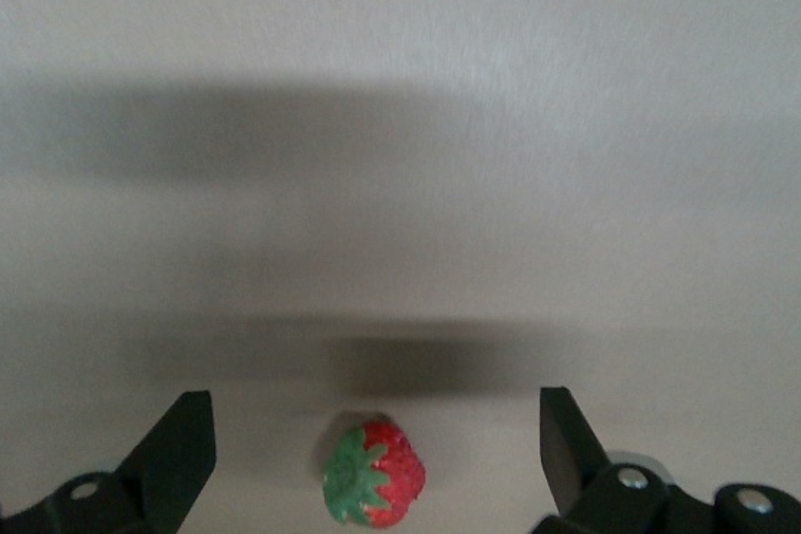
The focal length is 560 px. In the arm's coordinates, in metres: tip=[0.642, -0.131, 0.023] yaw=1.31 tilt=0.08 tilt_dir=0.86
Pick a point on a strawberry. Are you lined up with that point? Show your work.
Strawberry: pixel (373, 472)
Going straight down, the gripper lands at: (376, 357)
Error right in the picture ~ -0.001 m
Error up in the picture ~ -0.028 m
Picture right, in the arm's axes = (cos(yaw), sin(yaw)) = (cos(1.31), sin(1.31)) = (0.258, 0.966)
Picture up, in the arm's axes = (-sin(yaw), cos(yaw)) = (-0.966, 0.258)
Move = error right * picture right + error up * picture up = -0.001 * (0.258, 0.966) + (-0.028) * (-0.966, 0.258) = (0.027, -0.008) m
Target = tip + move = (0.642, -0.131) + (0.027, -0.008) = (0.669, -0.139) m
Length of the move = sqrt(0.027**2 + (-0.008)**2) = 0.028 m
Lined up (within 0.02 m)? 0.028 >= 0.02, so no
